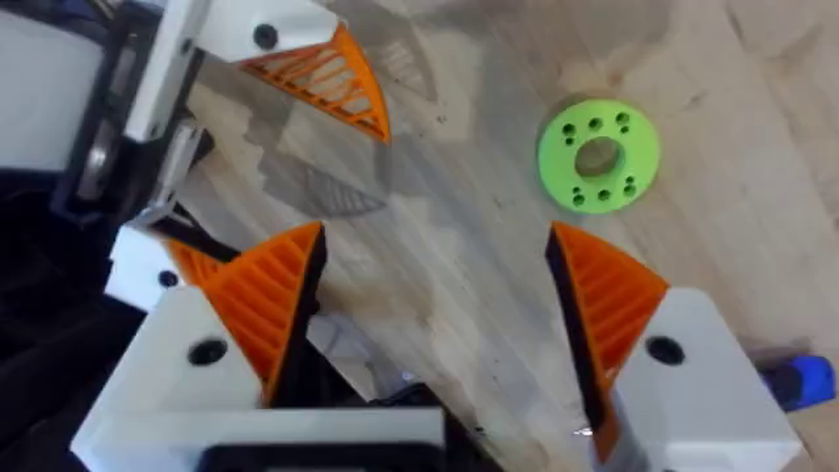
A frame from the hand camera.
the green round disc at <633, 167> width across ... 0.091 m
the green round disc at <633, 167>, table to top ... 0.021 m
